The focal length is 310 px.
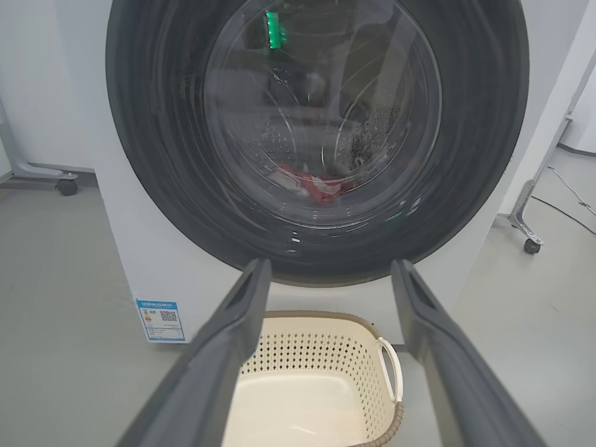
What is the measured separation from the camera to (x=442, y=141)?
1.168 feet

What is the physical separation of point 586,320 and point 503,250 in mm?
311

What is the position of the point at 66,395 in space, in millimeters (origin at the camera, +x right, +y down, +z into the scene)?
(-363, 270, 505)

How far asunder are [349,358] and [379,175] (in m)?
0.316

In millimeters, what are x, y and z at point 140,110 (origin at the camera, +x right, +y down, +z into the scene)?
(-154, -112, 312)

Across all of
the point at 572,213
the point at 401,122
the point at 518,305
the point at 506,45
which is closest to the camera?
the point at 506,45

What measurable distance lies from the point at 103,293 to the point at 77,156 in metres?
0.510

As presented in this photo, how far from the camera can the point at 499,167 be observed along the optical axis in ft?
1.101

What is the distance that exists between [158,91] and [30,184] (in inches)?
38.34

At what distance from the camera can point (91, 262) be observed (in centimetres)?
76.8

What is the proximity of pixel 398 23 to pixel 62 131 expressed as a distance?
3.258 feet

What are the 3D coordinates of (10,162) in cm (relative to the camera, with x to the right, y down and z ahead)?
(-85.0, -18.1, 95.9)

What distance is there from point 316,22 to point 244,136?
6.48 inches

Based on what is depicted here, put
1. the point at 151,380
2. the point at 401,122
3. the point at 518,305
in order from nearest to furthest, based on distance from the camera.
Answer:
the point at 401,122 < the point at 151,380 < the point at 518,305

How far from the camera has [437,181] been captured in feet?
1.201

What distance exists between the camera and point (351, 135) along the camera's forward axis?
0.422 metres

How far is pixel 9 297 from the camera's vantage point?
0.667 metres

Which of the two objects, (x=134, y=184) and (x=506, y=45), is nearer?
(x=506, y=45)

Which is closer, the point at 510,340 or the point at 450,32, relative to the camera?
the point at 450,32

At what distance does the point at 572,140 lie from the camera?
242.1cm

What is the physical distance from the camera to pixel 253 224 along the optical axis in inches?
16.08

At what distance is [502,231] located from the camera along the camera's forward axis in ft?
3.501

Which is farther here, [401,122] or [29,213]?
[29,213]
